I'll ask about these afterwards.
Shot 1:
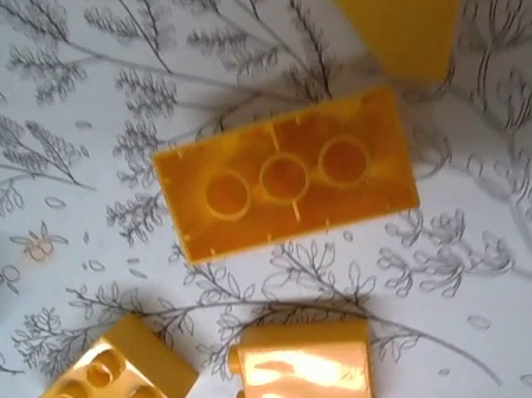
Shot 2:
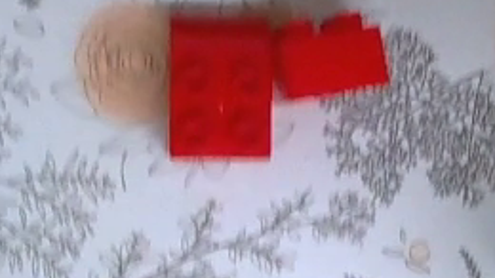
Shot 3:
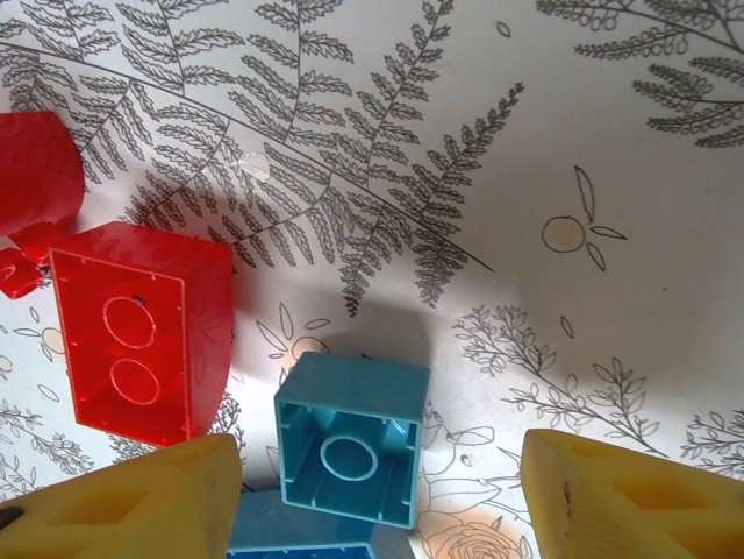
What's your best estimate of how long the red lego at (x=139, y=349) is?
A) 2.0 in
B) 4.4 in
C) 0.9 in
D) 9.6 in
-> A) 2.0 in
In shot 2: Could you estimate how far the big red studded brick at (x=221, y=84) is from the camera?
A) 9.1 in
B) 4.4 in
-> A) 9.1 in
